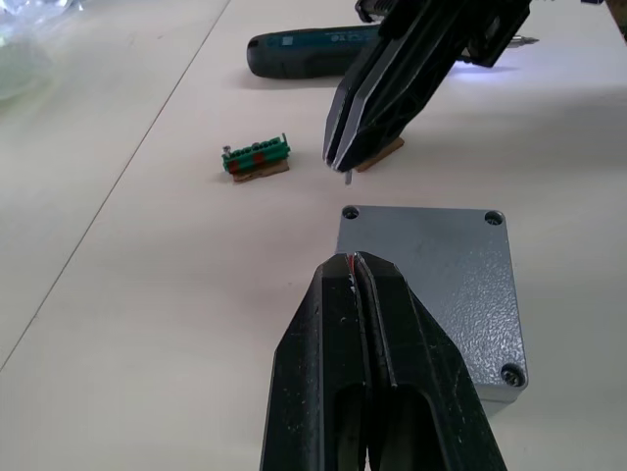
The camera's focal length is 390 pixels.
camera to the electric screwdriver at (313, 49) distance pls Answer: 31.5 cm
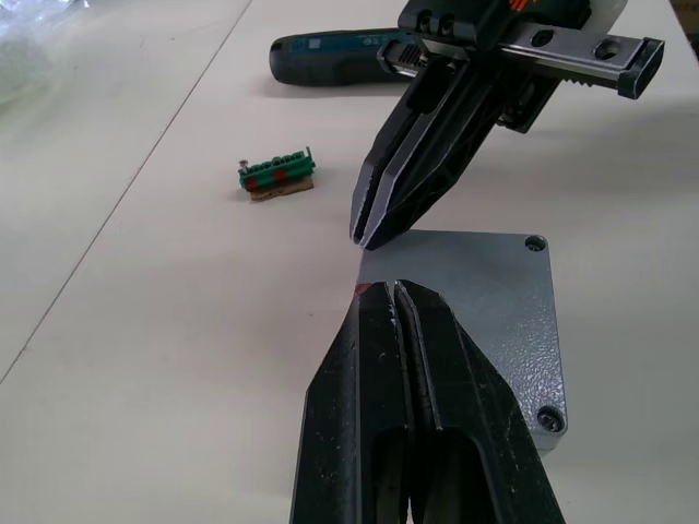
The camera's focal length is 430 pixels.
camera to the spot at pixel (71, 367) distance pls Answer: 22.4 cm
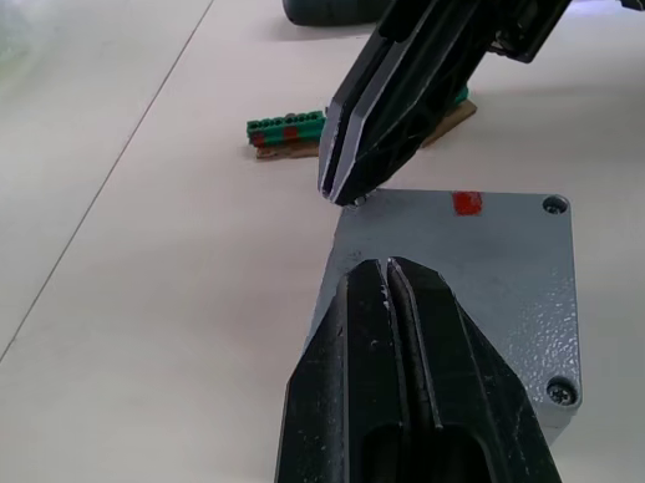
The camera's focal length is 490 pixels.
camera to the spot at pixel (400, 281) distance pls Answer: 8.2 cm
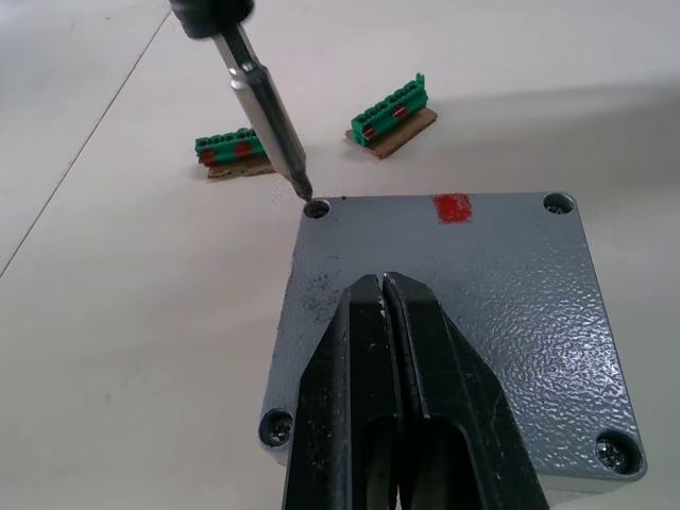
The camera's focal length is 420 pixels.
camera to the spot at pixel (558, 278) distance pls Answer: 10.1 cm
